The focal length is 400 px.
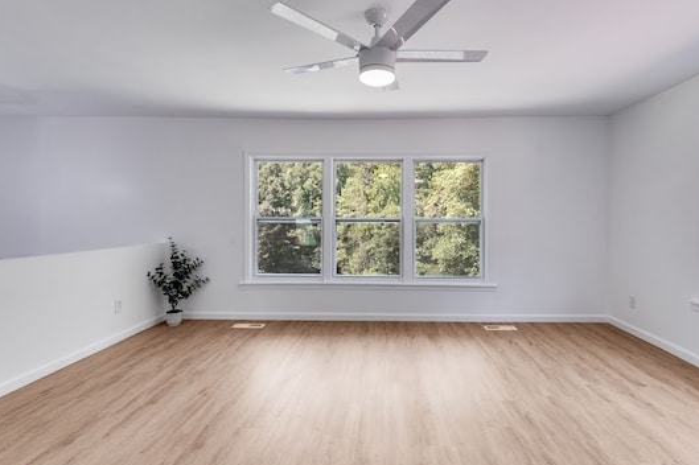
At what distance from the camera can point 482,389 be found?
3095 millimetres

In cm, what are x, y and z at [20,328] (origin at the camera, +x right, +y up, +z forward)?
(-259, -75, 339)

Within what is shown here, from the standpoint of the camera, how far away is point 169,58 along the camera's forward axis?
3.21 metres

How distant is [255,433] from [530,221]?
396 centimetres

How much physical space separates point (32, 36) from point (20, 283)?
188 centimetres

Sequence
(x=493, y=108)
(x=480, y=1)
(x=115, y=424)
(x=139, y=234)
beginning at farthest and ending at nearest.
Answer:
(x=139, y=234), (x=493, y=108), (x=115, y=424), (x=480, y=1)

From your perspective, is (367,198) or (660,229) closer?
(660,229)

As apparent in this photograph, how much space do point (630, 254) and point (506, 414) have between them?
292cm

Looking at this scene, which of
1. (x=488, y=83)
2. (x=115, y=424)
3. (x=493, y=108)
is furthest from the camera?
(x=493, y=108)

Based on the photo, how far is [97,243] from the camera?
5.36 m

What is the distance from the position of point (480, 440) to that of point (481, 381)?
893mm

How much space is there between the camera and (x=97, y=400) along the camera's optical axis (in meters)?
3.09

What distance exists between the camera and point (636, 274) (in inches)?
170

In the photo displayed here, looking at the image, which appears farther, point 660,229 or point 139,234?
point 139,234

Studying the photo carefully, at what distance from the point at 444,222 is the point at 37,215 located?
5.18m

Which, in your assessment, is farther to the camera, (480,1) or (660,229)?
(660,229)

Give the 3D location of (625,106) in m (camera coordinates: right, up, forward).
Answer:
(3.15, 1.44, 4.32)

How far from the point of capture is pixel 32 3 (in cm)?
243

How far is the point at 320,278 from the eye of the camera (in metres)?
5.27

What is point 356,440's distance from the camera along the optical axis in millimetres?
2445

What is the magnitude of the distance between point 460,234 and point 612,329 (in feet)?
6.80

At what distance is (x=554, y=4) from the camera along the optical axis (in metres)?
2.21

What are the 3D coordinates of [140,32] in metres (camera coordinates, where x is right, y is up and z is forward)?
(-1.41, 1.36, 2.76)
